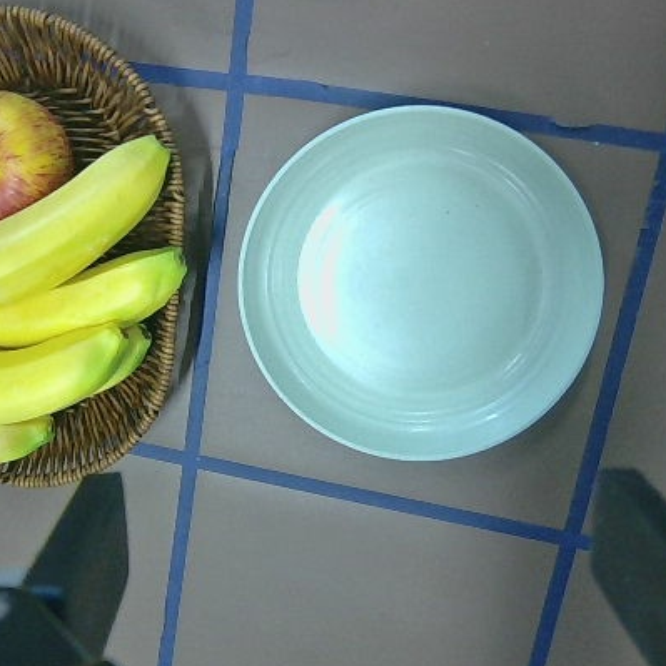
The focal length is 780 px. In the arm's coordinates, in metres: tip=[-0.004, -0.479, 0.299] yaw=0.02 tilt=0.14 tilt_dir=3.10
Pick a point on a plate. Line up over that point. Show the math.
Plate: pixel (419, 276)
Where the gripper would land: (406, 264)
Gap right in the image ≈ 0.007 m
Gap up in the image ≈ -0.006 m
Image right, in the arm's axes = (cos(yaw), sin(yaw)) = (cos(0.02), sin(0.02)) = (1.000, 0.020)
Image up, in the arm's axes = (-sin(yaw), cos(yaw)) = (-0.020, 1.000)
Move = gap right × image right + gap up × image up = 0.007 × (1.000, 0.020) + (-0.006) × (-0.020, 1.000) = (0.007, -0.006) m
Goal = tip + move = (-0.004, -0.479) + (0.007, -0.006) = (0.003, -0.485) m
Distance to move = √(0.007² + (-0.006)²) = 0.009 m
Already lined up (within 0.02 m)? 0.009 < 0.02, so yes
